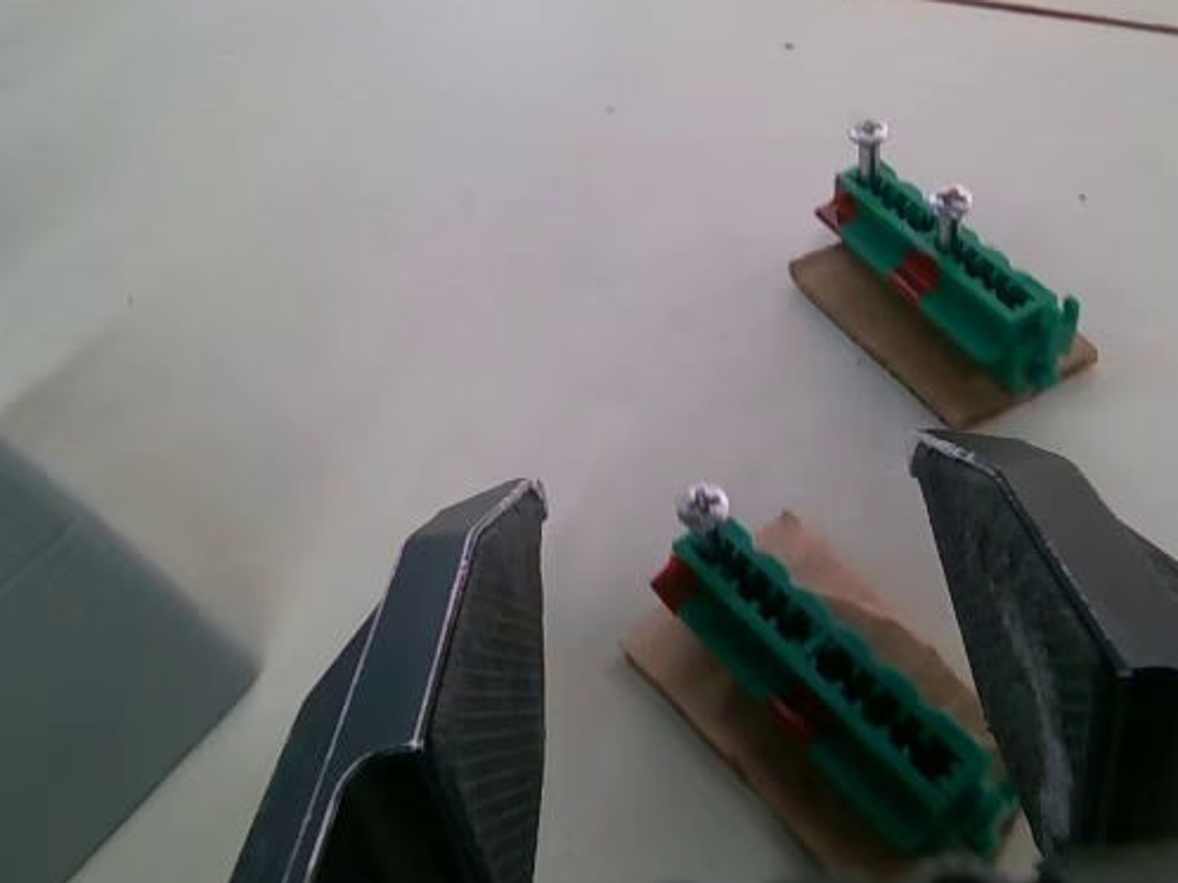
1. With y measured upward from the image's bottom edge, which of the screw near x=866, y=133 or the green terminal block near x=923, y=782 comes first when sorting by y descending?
the screw
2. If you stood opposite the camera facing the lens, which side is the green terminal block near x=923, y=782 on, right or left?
left
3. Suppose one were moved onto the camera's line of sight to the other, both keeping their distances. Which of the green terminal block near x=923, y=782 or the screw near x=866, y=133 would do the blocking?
the green terminal block
